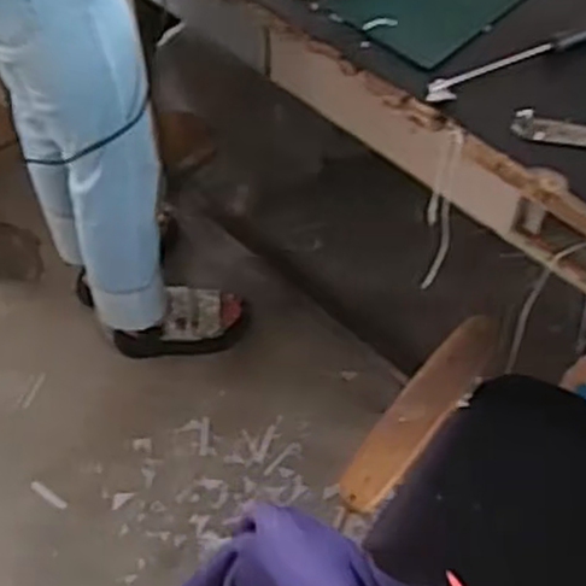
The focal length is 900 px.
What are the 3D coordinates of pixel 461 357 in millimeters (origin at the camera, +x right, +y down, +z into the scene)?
(195, 77, 1045)

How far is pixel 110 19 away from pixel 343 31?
0.284 m

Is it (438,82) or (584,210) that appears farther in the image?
(438,82)

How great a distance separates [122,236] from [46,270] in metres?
0.561

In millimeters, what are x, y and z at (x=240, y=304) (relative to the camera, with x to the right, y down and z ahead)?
(-106, 26, 1800)

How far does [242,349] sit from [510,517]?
664mm

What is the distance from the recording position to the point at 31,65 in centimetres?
115.5

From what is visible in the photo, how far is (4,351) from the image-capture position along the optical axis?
1.795 metres

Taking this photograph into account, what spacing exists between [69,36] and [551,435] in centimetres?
87.3

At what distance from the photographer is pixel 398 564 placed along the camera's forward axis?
1.098 metres

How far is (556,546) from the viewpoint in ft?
4.319

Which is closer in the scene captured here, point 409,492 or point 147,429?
point 409,492

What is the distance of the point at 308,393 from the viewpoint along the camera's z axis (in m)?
1.743

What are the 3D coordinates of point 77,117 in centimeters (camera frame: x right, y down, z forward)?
(-29.2, -23.4, 123.7)

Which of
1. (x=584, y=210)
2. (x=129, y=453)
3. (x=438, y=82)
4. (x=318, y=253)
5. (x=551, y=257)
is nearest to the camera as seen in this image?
(x=584, y=210)

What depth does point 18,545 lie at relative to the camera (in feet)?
5.103

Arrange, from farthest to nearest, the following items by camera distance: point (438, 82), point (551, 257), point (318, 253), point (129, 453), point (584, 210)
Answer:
point (318, 253)
point (129, 453)
point (551, 257)
point (438, 82)
point (584, 210)

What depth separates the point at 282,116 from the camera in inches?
76.26

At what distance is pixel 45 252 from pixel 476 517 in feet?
3.664

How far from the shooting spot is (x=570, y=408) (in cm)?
133.4

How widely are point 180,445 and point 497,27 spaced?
93.5 cm

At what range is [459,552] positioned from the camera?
53.33 inches

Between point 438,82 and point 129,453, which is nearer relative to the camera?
point 438,82
